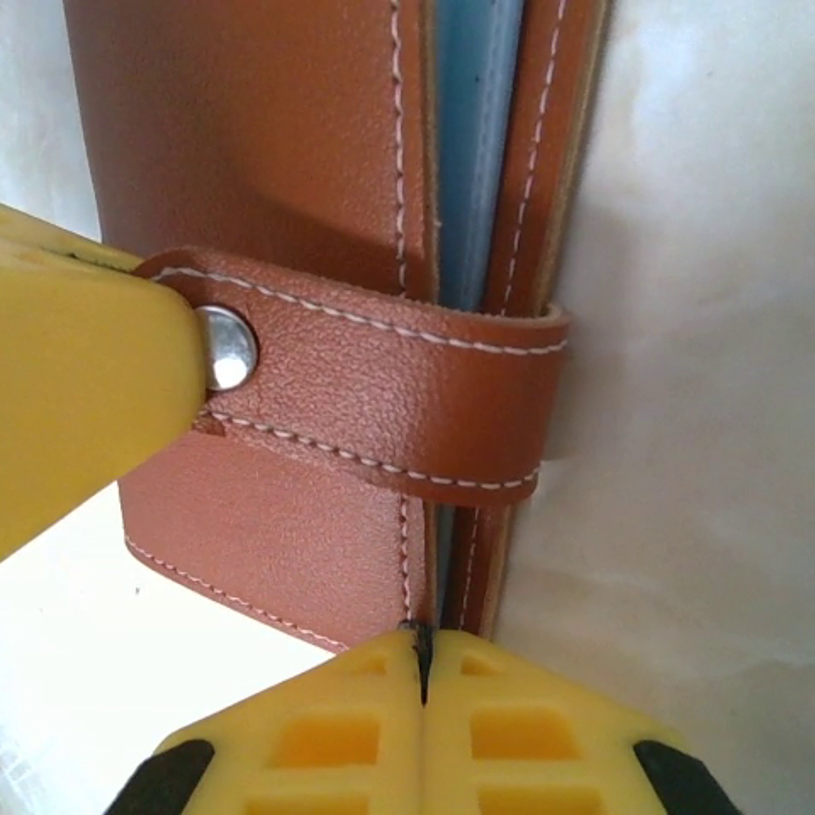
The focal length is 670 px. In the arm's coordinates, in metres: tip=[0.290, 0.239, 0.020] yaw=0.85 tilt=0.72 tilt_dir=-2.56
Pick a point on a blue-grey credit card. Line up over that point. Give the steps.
Blue-grey credit card: pixel (474, 153)
Spot straight below the gripper: (472, 633)
Gap right in the picture ≈ 0.006 m
Gap up in the picture ≈ 0.068 m
Picture right, in the arm's axes = (cos(yaw), sin(yaw)) = (cos(0.85), sin(0.85)) = (0.660, 0.751)
Picture up, in the arm's axes = (-sin(yaw), cos(yaw)) = (-0.751, 0.660)
Move = gap right × picture right + gap up × picture up = 0.006 × (0.660, 0.751) + 0.068 × (-0.751, 0.660) = (-0.047, 0.049) m
New position = tip + move = (0.290, 0.239) + (-0.047, 0.049) = (0.243, 0.288) m
Distance to move = √((-0.047)² + 0.049²) = 0.068 m
Lined up before moving (within 0.02 m)? 0.068 ≥ 0.02, so no
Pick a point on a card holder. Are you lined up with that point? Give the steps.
Card holder: pixel (255, 138)
Spot straight below the gripper: (472, 633)
Gap right in the picture ≈ -0.019 m
Gap up in the picture ≈ 0.070 m
Picture right, in the arm's axes = (cos(yaw), sin(yaw)) = (cos(0.85), sin(0.85)) = (0.660, 0.751)
Picture up, in the arm's axes = (-sin(yaw), cos(yaw)) = (-0.751, 0.660)
Move = gap right × picture right + gap up × picture up = -0.019 × (0.660, 0.751) + 0.070 × (-0.751, 0.660) = (-0.065, 0.032) m
New position = tip + move = (0.290, 0.239) + (-0.065, 0.032) = (0.225, 0.271) m
Distance to move = √((-0.065)² + 0.032²) = 0.072 m
Lined up (within 0.02 m)? 0.072 ≥ 0.02, so no
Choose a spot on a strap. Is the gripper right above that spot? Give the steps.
Strap: pixel (391, 399)
Spot straight below the gripper: (472, 633)
Gap right in the picture ≈ 0.006 m (measured parallel to the ground, though from here the point appears left of the landing spot)
Gap up in the picture ≈ 0.042 m
Picture right, in the arm's axes = (cos(yaw), sin(yaw)) = (cos(0.85), sin(0.85)) = (0.660, 0.751)
Picture up, in the arm's axes = (-sin(yaw), cos(yaw)) = (-0.751, 0.660)
Move = gap right × picture right + gap up × picture up = 0.006 × (0.660, 0.751) + 0.042 × (-0.751, 0.660) = (-0.028, 0.032) m
New position = tip + move = (0.290, 0.239) + (-0.028, 0.032) = (0.262, 0.271) m
Distance to move = √((-0.028)² + 0.032²) = 0.043 m
Lined up (within 0.02 m)? 0.043 ≥ 0.02, so no
